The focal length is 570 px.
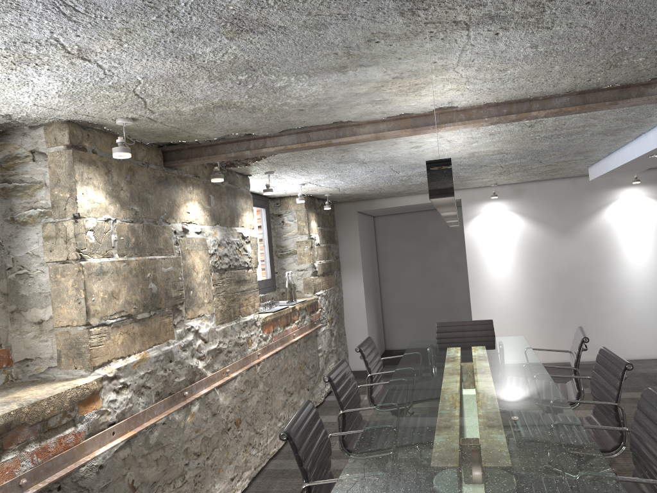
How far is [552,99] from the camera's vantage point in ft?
8.85

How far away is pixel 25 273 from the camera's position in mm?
2423

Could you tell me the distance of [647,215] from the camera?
645cm

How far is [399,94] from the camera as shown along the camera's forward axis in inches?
96.0

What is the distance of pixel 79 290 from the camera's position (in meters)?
2.36

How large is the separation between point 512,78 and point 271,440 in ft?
10.2

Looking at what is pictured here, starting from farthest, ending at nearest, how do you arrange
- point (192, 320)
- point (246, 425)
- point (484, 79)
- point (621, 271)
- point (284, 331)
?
1. point (621, 271)
2. point (284, 331)
3. point (246, 425)
4. point (192, 320)
5. point (484, 79)

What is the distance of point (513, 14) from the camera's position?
5.51 ft

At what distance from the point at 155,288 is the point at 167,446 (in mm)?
787

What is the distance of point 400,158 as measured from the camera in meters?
4.18

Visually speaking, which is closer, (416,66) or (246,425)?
(416,66)

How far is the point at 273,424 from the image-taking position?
4.34 metres

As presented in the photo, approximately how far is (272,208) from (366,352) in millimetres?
2412

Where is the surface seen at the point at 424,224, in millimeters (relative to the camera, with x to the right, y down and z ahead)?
(1411, -326, 8368)

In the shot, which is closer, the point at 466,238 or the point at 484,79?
the point at 484,79

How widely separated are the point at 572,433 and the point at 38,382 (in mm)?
2183

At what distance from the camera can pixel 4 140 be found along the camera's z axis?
2.43 meters

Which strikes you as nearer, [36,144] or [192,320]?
[36,144]

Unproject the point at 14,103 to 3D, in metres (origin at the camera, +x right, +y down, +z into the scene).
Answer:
(-1.15, -0.53, 2.09)

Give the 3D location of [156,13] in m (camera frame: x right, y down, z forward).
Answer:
(-0.44, -0.60, 1.46)

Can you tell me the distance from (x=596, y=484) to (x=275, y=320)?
3.12 m

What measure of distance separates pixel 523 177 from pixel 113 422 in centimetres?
506

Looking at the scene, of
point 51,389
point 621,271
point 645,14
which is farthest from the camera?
point 621,271
